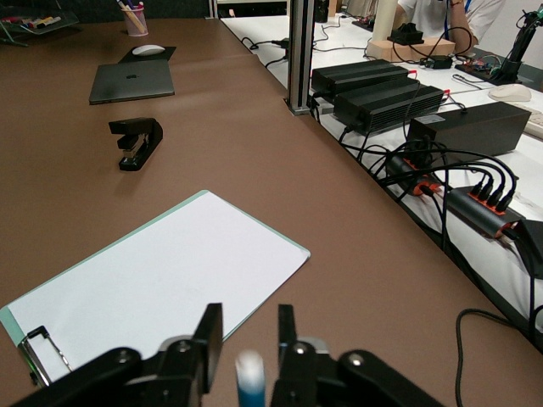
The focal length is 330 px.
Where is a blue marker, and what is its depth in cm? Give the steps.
Position in the image: (249, 364)
Opposite edges: (237, 380), (263, 377)
Size in pixels = sqrt((263 - 237)**2 + (380 - 377)**2) = 26 px
Physical size ~ 1.1 cm
Depth = focal length * physical size / size in pixels = 330 * 1.1 / 26 = 14.0 cm
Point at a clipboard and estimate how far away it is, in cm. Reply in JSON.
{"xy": [140, 292], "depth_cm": 39.0}
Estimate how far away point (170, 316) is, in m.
0.366
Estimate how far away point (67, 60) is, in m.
1.114
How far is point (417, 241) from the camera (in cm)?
46.4
